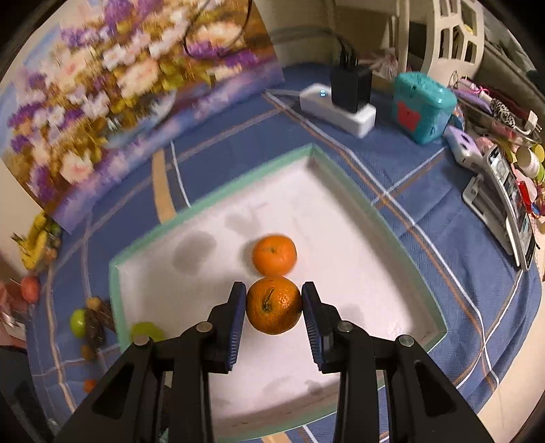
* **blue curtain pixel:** Not in frame
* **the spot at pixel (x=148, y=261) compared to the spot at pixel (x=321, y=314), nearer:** spot at pixel (x=321, y=314)
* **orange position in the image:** (x=274, y=305)
